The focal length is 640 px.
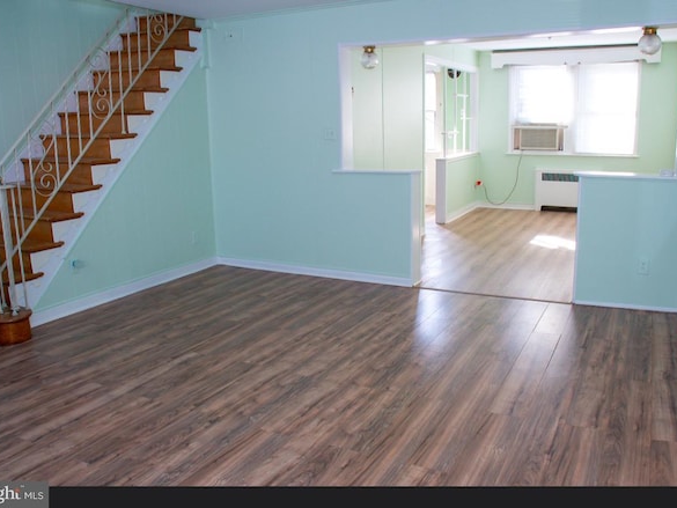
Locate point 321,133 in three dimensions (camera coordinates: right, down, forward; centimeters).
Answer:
(-16, -108, 568)

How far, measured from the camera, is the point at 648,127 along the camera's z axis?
28.7 ft

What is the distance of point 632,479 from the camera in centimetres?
255

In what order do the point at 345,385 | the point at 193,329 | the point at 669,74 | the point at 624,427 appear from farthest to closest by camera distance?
the point at 669,74 > the point at 193,329 > the point at 345,385 > the point at 624,427

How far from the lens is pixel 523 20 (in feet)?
15.5

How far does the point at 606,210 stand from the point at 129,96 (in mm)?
4125

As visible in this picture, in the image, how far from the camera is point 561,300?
16.4 ft

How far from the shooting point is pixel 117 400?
11.1 feet

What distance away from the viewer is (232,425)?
10.1 ft

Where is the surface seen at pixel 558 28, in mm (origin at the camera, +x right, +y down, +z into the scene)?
(1590, -1632, 4598)

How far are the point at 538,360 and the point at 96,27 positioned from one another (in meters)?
4.84

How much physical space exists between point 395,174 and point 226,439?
3040 millimetres

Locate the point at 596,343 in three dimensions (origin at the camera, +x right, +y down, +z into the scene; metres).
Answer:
(1.65, 0.57, 4.07)

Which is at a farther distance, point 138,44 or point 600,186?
point 138,44

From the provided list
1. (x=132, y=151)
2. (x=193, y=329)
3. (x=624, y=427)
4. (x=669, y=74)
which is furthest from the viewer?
(x=669, y=74)

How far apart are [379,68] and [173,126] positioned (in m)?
2.29

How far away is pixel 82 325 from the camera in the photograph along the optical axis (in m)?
4.61

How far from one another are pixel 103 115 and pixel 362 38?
2382mm

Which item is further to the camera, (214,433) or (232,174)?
(232,174)

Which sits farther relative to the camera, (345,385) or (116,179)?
(116,179)

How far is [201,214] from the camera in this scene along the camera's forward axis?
6219 millimetres

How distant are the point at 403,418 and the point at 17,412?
1.97 m

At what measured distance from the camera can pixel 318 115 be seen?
5.65 m
